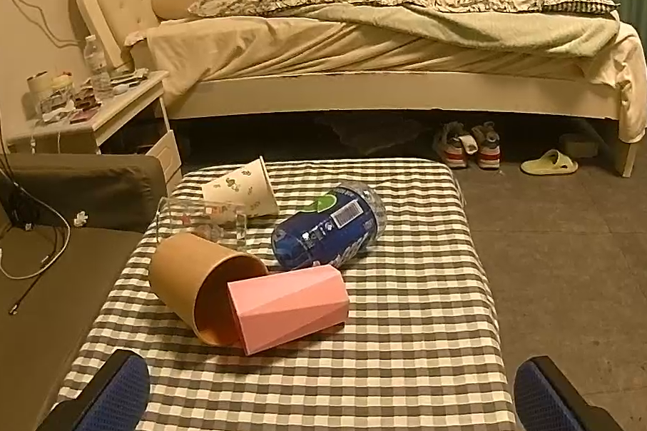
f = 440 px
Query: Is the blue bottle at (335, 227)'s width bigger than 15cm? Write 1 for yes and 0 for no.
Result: 0
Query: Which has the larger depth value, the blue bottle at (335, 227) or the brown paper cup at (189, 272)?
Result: blue bottle
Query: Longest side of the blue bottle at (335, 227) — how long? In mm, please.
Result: 123
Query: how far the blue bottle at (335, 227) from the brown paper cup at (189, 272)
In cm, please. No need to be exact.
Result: 15
